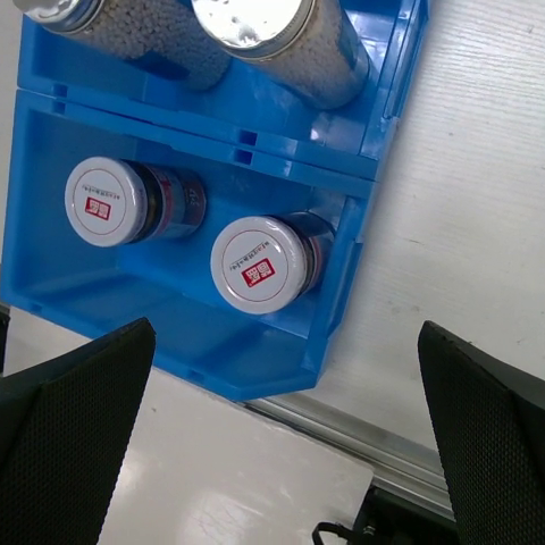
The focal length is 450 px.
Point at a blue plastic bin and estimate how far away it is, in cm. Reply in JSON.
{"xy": [90, 288], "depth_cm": 36.4}
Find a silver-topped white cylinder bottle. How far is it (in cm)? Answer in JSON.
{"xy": [304, 42], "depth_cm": 21.3}
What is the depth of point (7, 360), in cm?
48.9
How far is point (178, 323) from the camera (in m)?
0.347
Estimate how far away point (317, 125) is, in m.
0.343
